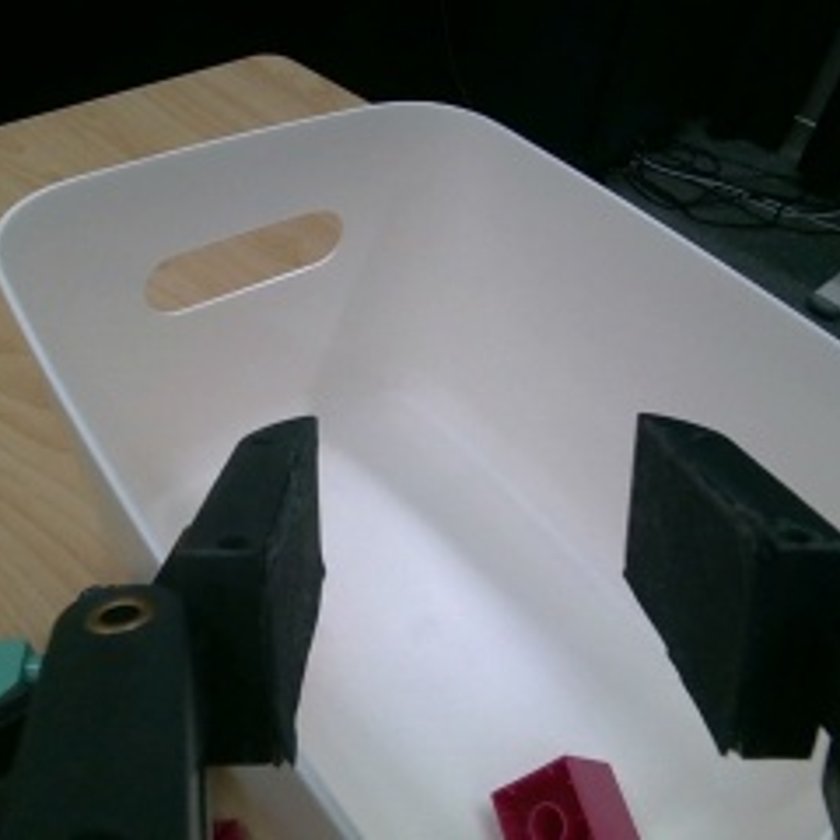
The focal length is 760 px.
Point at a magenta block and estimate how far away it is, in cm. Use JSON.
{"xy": [558, 803], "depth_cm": 23.8}
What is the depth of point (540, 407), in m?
0.323
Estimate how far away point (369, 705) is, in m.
0.275
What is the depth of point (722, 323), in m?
0.239
